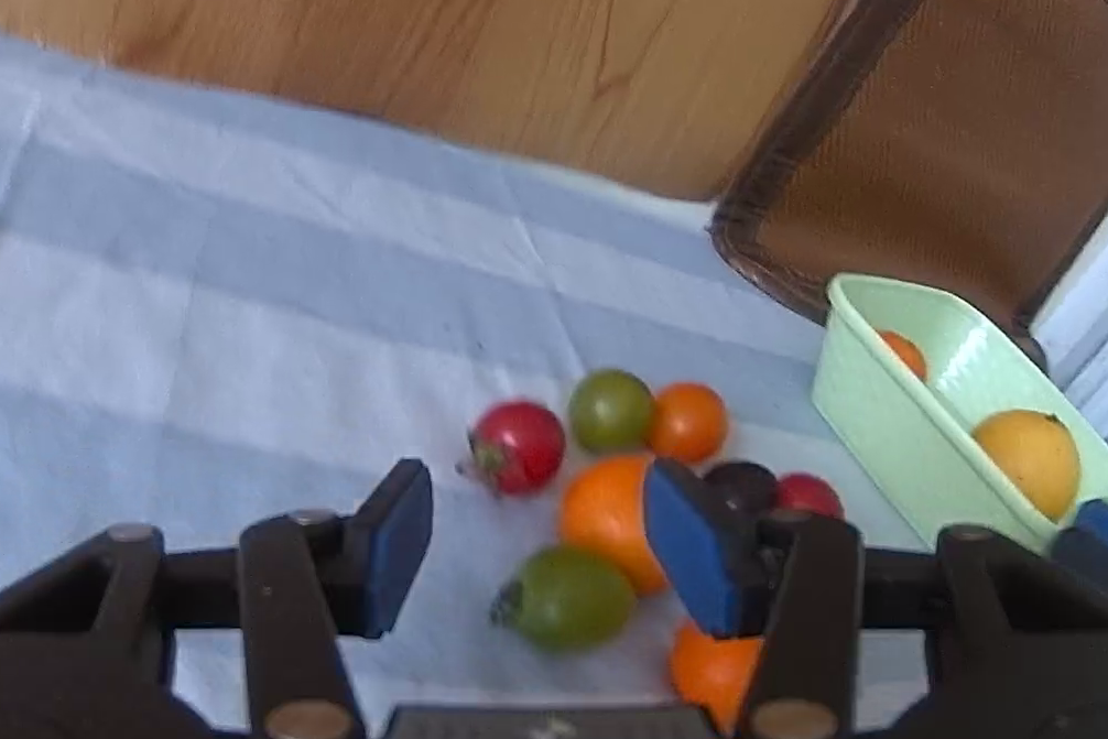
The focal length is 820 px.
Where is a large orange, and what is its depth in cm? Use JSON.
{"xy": [599, 511], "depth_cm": 21.5}
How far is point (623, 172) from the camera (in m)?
0.482
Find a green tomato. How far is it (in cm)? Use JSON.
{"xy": [563, 596], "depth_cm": 18.9}
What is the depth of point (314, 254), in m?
0.291
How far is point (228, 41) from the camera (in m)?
0.366
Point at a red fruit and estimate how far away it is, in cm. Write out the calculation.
Pixel: (514, 442)
Edges: (491, 487), (541, 405)
Size in pixels = √((541 − 491)² + (487 − 405)²) = 96 px
Actual size ≈ 2.8 cm
Depth = focal length × actual size / size in pixels = 820 × 2.8 / 96 = 23.9 cm
